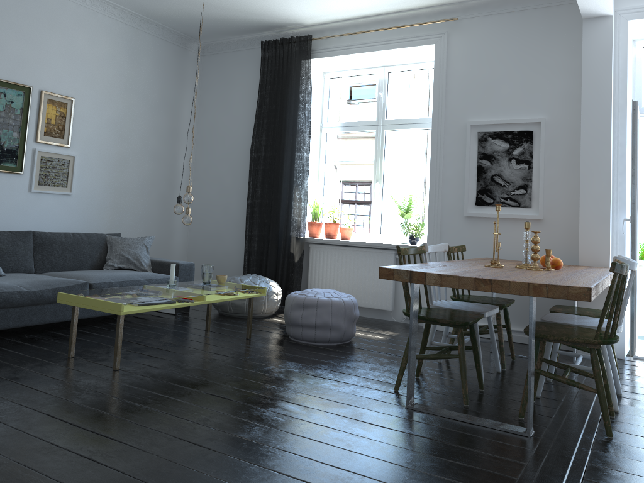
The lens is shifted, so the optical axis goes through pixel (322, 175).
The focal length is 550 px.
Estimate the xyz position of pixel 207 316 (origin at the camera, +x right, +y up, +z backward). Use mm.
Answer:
(-935, -1151, -4537)

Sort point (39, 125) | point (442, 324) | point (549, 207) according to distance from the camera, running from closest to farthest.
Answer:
point (442, 324), point (549, 207), point (39, 125)

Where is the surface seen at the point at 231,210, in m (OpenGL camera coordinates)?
(-1.08, -0.42, -6.59)

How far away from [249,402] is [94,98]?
404cm

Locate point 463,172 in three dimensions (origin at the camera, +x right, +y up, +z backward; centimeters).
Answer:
(133, 3, -521)

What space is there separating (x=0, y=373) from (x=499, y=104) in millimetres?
4344

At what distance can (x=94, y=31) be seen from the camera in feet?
18.8

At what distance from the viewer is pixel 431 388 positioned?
326 centimetres

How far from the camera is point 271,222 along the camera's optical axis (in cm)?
608

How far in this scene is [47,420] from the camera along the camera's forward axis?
243cm

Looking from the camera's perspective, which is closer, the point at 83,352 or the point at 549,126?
the point at 83,352

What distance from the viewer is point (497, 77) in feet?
16.9

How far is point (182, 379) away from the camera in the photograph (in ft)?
10.3

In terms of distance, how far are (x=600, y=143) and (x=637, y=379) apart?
5.86 feet

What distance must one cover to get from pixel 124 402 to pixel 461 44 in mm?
4237

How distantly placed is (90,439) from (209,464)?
1.77 ft

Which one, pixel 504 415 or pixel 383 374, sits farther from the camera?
pixel 383 374

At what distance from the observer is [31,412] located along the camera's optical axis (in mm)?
2501

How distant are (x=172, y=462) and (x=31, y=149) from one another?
3.97 m

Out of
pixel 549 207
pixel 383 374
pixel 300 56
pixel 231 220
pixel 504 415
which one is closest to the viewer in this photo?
pixel 504 415

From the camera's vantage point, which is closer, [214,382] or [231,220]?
[214,382]

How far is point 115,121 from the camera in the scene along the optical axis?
19.6 feet

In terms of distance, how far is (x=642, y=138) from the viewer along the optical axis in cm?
1170
